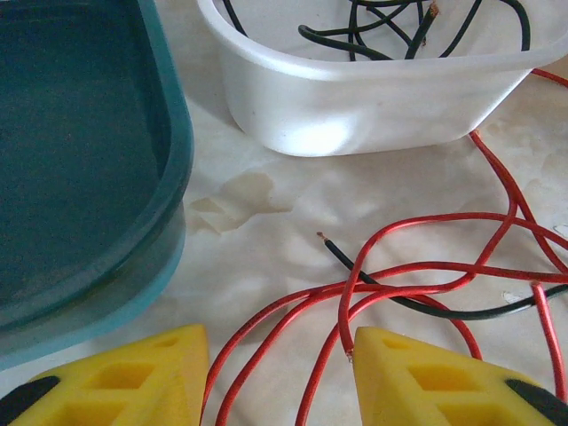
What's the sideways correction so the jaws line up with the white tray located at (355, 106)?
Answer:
right: 2.9cm
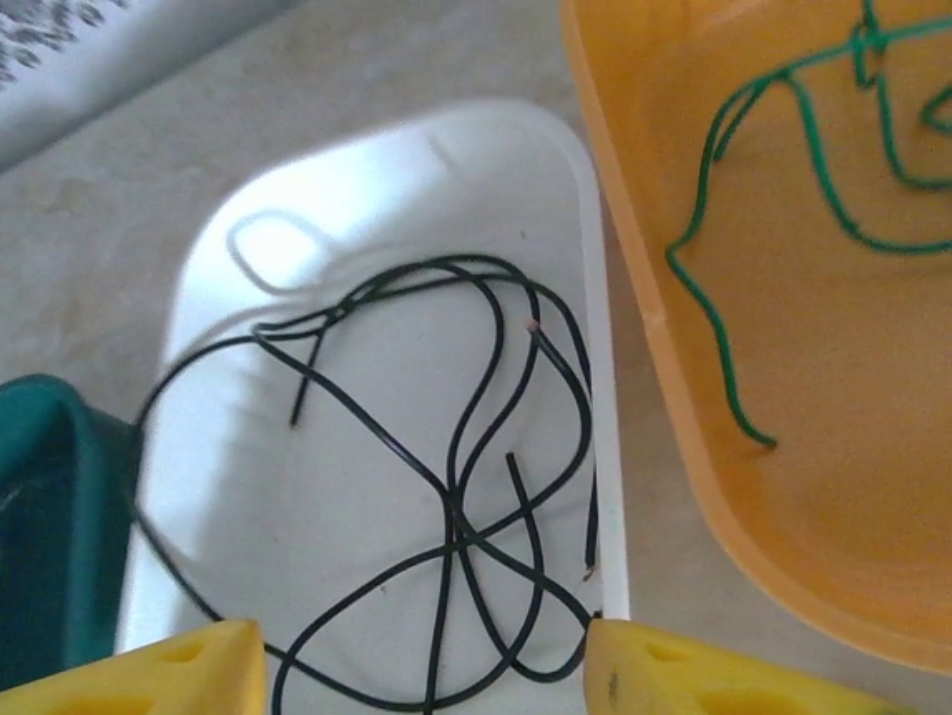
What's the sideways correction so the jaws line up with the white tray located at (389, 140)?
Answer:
left: 1.1cm
